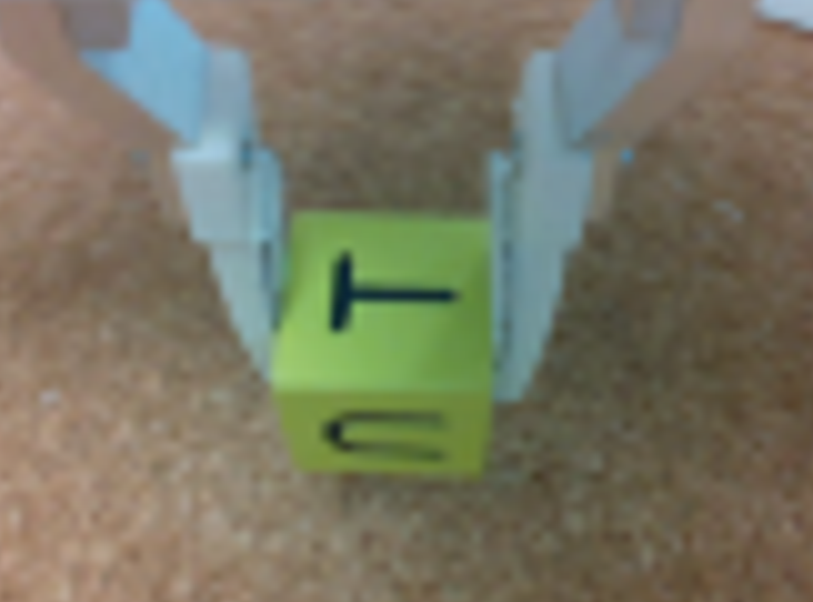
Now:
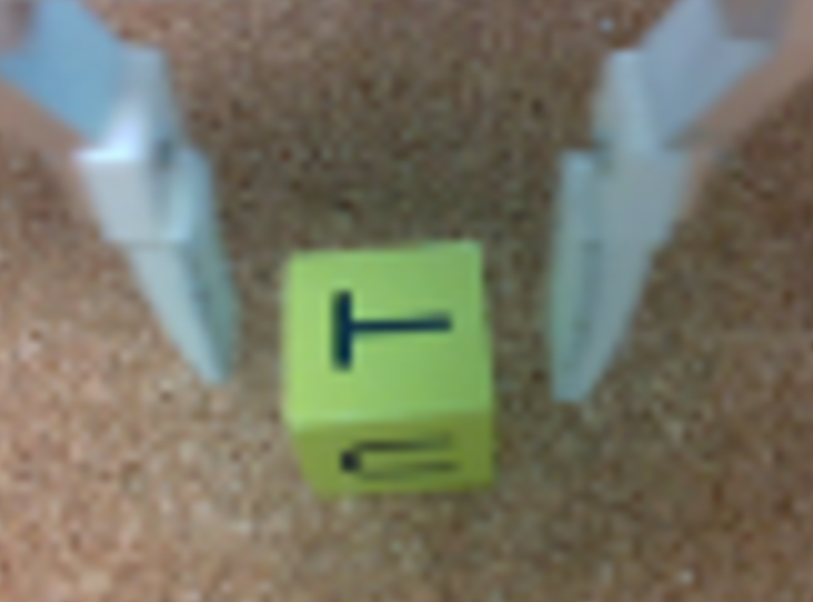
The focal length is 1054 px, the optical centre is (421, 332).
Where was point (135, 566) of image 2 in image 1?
[141, 550]
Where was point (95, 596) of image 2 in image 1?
[100, 567]
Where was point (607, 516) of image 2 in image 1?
out of view
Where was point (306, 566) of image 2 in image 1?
[290, 588]
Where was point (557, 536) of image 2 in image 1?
out of view
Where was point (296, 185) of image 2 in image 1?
hidden
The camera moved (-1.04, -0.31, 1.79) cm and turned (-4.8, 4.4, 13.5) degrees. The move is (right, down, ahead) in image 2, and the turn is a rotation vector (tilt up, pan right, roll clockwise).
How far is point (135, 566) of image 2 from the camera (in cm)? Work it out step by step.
In image 1: (141, 550)
Lens distortion: small
Without the rotation = (141, 550) rotated by (4.8, -4.4, -13.5) degrees = (108, 533)
Parallax in y = 533 − 566 = -33 px
Pixels from centre = 533 − 332 = 201 px
Depth = (focal length × move down − pixels from centre × move ahead) / parallax = (1054 × (-0.31) − 201 × 1.79) / (-33) = (-326.74 − 359.79) / (-33) = -686.53 / (-33) = 20.8 cm
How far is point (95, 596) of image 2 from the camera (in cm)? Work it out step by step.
In image 1: (100, 567)
Lens distortion: small
Without the rotation = (100, 567) rotated by (4.8, -4.4, -13.5) degrees = (71, 559)
Parallax in y = 559 − 596 = -37 px
Pixels from centre = 559 − 332 = 227 px
Depth = (focal length × move down − pixels from centre × move ahead) / parallax = (1054 × (-0.31) − 227 × 1.79) / (-37) = (-326.74 − 406.33) / (-37) = -733.07 / (-37) = 19.8 cm
